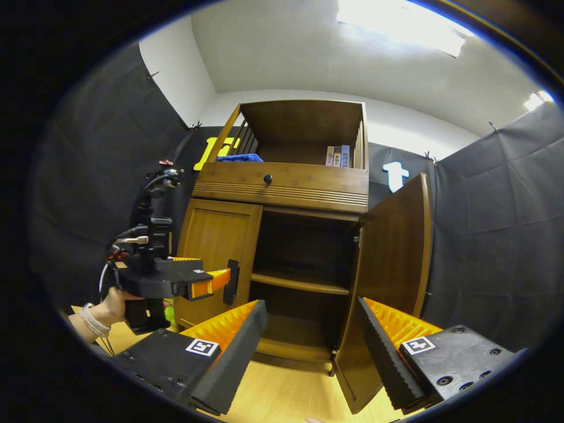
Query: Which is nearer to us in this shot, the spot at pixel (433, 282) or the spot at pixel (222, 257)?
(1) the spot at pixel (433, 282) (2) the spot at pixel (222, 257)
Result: (2)
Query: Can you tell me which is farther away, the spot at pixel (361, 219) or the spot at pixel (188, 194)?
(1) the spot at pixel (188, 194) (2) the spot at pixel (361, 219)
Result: (1)
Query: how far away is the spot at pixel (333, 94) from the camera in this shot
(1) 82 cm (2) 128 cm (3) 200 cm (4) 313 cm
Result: (3)
